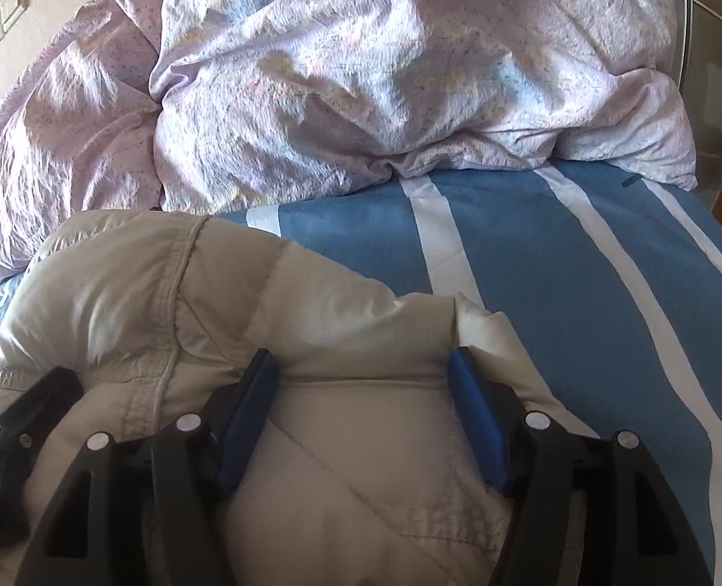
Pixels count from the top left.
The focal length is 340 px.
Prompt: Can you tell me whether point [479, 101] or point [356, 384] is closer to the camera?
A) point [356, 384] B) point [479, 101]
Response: A)

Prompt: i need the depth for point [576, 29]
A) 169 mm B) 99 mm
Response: A)

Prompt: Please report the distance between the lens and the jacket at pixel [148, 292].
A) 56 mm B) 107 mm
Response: B)

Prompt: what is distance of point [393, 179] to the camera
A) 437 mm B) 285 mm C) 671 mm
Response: B)

